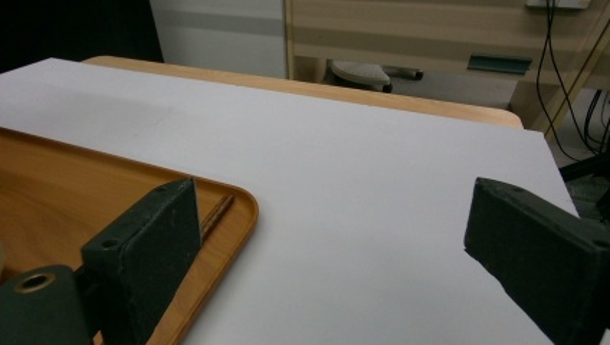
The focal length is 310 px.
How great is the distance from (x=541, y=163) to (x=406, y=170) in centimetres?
13.8

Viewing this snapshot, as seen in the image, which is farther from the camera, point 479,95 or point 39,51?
point 479,95

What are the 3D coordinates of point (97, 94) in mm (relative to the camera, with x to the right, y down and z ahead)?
(-301, -114, 451)

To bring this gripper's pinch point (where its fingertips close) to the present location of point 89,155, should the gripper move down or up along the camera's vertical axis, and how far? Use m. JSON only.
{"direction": "up", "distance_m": 0.023}

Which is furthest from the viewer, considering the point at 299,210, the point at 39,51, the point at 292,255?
the point at 39,51

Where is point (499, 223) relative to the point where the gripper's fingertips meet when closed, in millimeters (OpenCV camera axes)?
(44, 7, -28)

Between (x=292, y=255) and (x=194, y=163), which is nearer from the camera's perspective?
(x=292, y=255)

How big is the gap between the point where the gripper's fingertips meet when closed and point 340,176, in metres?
0.184

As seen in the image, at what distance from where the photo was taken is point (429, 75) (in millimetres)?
2048

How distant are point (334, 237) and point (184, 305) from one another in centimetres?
11.1

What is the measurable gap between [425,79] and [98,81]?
191.9cm

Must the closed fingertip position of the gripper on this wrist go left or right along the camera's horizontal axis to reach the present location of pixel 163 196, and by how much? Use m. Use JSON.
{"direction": "left", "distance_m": 0.045}

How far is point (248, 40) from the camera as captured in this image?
148.0 cm

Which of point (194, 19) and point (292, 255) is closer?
point (292, 255)

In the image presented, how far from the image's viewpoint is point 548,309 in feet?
0.229

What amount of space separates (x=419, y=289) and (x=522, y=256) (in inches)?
5.41

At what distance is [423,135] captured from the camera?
351 millimetres

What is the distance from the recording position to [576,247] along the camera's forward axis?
0.063 m

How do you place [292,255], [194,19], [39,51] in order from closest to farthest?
[292,255] → [39,51] → [194,19]

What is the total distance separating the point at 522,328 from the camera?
0.594 feet

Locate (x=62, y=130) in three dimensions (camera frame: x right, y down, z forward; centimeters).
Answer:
(-28.8, -5.0, 36.9)

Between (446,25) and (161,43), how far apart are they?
4.572 ft

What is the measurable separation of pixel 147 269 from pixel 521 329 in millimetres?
209

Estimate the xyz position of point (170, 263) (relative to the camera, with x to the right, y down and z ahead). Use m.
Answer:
(-0.033, 0.023, 0.077)

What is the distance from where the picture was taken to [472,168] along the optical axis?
11.84 inches

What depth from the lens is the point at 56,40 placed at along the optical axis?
3.759 ft

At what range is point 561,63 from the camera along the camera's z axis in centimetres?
110.5
